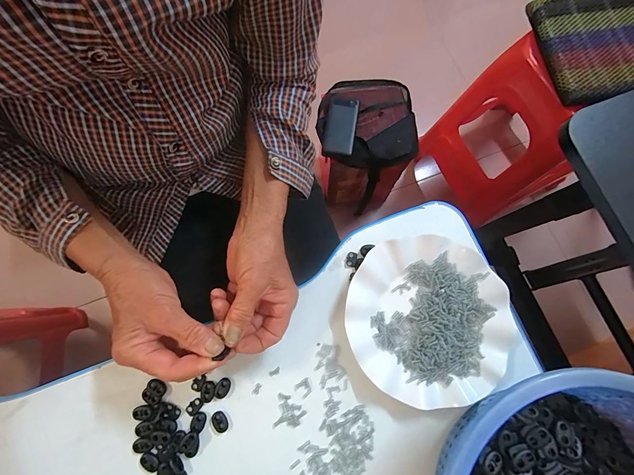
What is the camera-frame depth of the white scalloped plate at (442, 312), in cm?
35.2
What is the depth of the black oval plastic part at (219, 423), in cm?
34.1
